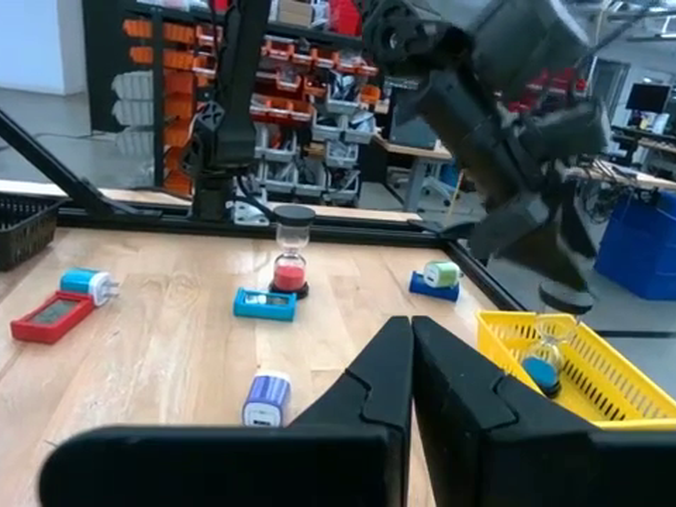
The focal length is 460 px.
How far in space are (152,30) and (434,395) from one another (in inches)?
98.00

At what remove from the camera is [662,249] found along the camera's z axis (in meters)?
2.49

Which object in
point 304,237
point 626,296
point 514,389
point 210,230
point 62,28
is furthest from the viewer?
point 62,28

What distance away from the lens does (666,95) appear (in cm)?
361.0

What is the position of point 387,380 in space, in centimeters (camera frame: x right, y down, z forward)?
(0.8, 2.0, 7.1)

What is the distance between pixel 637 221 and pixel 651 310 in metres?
0.54

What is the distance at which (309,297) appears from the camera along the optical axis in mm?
536

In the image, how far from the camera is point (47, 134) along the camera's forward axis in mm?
3555

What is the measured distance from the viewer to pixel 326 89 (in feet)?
6.79

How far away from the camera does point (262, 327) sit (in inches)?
18.30

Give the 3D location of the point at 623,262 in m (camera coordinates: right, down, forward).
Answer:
(1.789, 0.057, 2.746)

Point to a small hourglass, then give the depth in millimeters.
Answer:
(544, 351), 404 millimeters

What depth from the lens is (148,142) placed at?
245.9cm

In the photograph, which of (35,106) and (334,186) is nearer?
(334,186)

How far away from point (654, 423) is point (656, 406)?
3.7cm

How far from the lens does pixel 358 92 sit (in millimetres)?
2083

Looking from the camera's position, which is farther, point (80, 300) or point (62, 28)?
point (62, 28)

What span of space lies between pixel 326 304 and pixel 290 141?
1762mm
